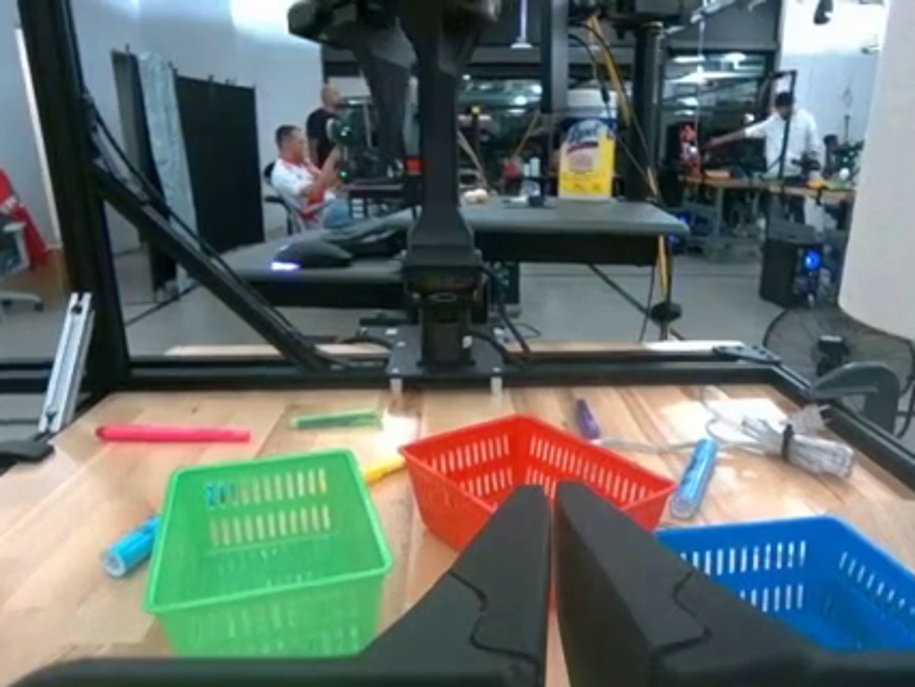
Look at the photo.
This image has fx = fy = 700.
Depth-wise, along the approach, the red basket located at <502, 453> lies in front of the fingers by 374 mm.
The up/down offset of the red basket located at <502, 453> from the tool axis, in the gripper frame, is 168 mm down.
